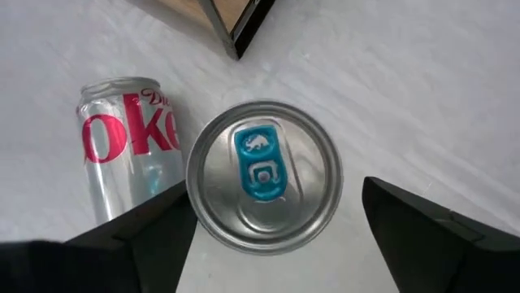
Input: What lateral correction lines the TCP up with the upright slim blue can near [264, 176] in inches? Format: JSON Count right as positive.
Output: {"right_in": -0.3}
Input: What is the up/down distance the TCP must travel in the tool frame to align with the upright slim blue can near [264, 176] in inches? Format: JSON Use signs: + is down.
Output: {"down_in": -0.6}
